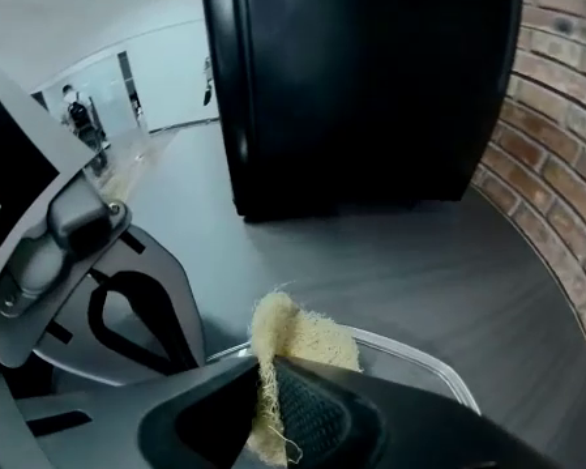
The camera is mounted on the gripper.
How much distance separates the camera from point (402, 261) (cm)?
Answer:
approx. 22.9 cm
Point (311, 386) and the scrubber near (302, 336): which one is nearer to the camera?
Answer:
point (311, 386)
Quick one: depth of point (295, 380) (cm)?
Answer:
approx. 7.4 cm
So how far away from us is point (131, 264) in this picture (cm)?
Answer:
approx. 9.2 cm
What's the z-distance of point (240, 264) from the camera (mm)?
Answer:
approx. 214 mm
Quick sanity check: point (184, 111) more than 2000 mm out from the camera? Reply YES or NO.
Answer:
YES
